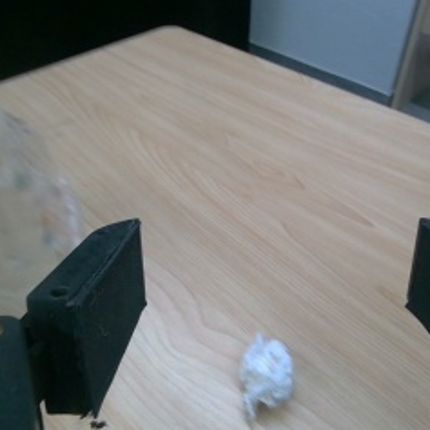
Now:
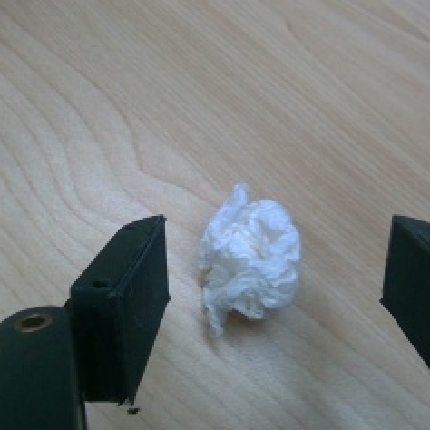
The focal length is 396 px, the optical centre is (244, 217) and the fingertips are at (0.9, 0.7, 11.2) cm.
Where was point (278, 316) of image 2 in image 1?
[287, 408]
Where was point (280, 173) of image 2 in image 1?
[283, 321]
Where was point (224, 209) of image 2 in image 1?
[251, 346]
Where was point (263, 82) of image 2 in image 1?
[270, 265]
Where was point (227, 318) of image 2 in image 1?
[258, 408]
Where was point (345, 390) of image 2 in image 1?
out of view
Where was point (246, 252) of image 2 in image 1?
[264, 370]
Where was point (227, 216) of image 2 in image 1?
[253, 350]
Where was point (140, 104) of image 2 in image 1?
[201, 286]
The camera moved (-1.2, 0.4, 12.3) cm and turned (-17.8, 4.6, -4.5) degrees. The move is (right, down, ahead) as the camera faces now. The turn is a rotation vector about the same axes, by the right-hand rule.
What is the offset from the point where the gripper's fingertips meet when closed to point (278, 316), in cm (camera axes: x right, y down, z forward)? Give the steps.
In image 1: (287, 408)
Lens distortion: small
Corrected for the turn = (287, 408) rotated by (17.8, -4.6, 4.5) degrees = (243, 273)
Shift in y = 273 - 316 = -43 px
Pixels from centre = 273 - 217 = 56 px
Depth = (focal length × move down - pixels from centre × move ahead) / shift = (396 × 0.4 - 56 × 12.3) / (-43) = (158.4 - 688.8) / (-43) = -530.4 / (-43) = 12.3 cm
Right of the camera = (x - centre x) × depth / focal length = (278 - 244) × 12.3 / 396 = 1.1 cm
Down from the camera = (y - centre y) × depth / focal length = (316 - 217) × 12.3 / 396 = 3.1 cm
From the fingertips = (right, down, depth) - fingertips = (1.1, 3.1, 12.3) - (0.9, 0.7, 11.2) = (0.2, 2.4, 1.1) cm
Between the fingers? no
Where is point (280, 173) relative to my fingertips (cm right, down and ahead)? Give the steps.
In image 1: (283, 321)
Lens distortion: small
Corrected for the turn = (283, 321) rotated by (17.8, -4.6, 4.5) degrees = (247, 197)
Shift in x = 247 - 280 = -33 px
Pixels from centre = 247 - 244 = 3 px
Depth = (focal length × move right - pixels from centre × move ahead) / shift = (396 × (-1.2) - 3 × 12.3) / (-33) = (-475.2 - 36.9) / (-33) = -512.1 / (-33) = 15.5 cm
Right of the camera = (x - centre x) × depth / focal length = (280 - 244) × 15.5 / 396 = 1.4 cm
Down from the camera = (y - centre y) × depth / focal length = (173 - 217) × 15.5 / 396 = -1.7 cm
From the fingertips = (right, down, depth) - fingertips = (1.4, -1.7, 15.5) - (0.9, 0.7, 11.2) = (0.5, -2.4, 4.3) cm
Between the fingers? no
